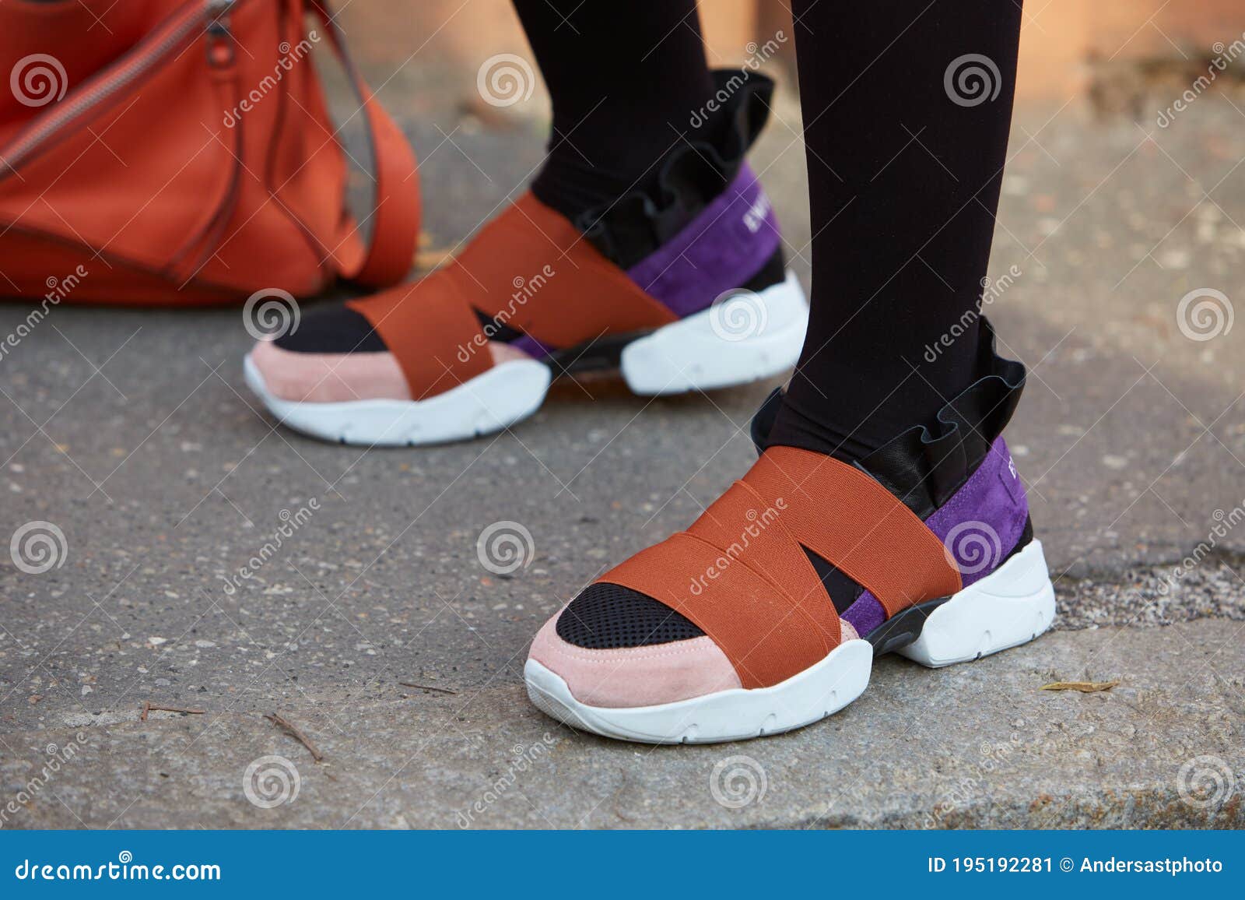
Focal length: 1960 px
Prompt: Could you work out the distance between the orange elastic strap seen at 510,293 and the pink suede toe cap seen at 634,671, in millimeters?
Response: Straight line: 297 millimeters.

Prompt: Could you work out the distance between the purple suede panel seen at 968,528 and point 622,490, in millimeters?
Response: Straight line: 212 millimeters.

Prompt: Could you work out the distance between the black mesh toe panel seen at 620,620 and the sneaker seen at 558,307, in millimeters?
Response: Straight line: 276 millimeters.

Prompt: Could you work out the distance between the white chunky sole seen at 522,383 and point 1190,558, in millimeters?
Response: Straight line: 324 millimeters.

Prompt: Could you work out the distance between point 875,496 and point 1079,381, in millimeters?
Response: Straight line: 348 millimeters.

